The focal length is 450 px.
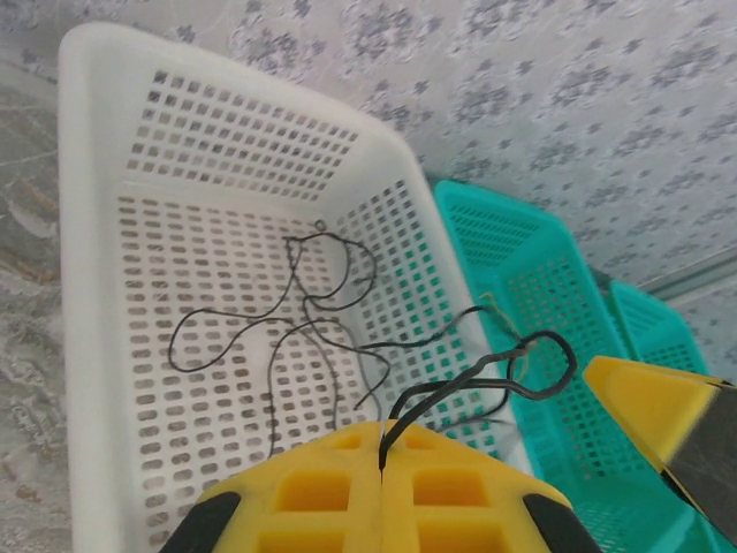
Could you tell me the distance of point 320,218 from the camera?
43.3 centimetres

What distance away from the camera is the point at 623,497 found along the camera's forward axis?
46.9 centimetres

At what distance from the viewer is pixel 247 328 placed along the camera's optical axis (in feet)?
1.055

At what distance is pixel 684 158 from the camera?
19.33 inches

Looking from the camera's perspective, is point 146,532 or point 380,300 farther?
point 380,300

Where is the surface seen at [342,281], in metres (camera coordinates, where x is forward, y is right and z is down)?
(0.407, -0.028, 0.004)

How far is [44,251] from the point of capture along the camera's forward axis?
10.80 inches

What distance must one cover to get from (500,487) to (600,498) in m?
0.514

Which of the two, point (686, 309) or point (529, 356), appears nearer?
point (529, 356)

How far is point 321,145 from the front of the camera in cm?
37.4

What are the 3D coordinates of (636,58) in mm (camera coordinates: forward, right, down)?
(376, 220, -184)

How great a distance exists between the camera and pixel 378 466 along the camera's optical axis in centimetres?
7.1

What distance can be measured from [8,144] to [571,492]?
1.962 feet

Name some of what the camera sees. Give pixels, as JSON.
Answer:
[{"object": "black cable", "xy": [484, 375]}]

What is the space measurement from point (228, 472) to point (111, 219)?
18.4 cm

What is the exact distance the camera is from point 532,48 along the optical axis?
1.179ft

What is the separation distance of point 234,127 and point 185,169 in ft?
0.164

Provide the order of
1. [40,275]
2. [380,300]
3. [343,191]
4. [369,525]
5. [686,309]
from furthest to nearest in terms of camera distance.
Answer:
[686,309] → [343,191] → [380,300] → [40,275] → [369,525]
